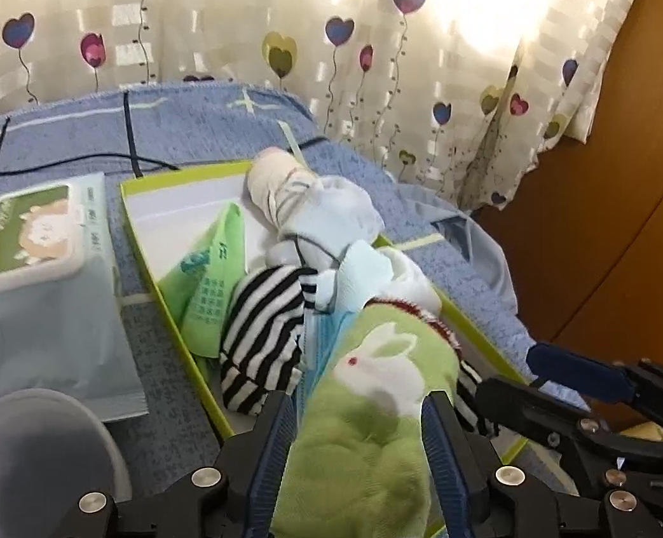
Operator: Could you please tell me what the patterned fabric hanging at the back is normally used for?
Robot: It is a curtain, normally used to cover a window and block light or give privacy.
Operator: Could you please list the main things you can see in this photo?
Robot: There is a shallow green-edged box holding rolled socks, a green tube and a green fabric item with a white rabbit, plus a soft packet, a translucent round container, blue fabric, a curtain and a gripper.
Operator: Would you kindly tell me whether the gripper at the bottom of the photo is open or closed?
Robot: It is open.
Operator: Of pixel (156, 173) and pixel (630, 70), which lies nearer to the camera?
Robot: pixel (156, 173)
Operator: What's the camera depth reading for pixel (227, 14) in cm? Leave out the unit.
Robot: 44.1
Operator: Range to the cream checked curtain at pixel (255, 4) in cm? Leave out the unit.
Robot: 45.7
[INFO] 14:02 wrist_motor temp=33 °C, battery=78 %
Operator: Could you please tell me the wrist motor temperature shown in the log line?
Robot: It is 33 °C.
Operator: Tell me the distance from the viewpoint to pixel (590, 484). Use cm. Leave out the unit.
Robot: 8.0
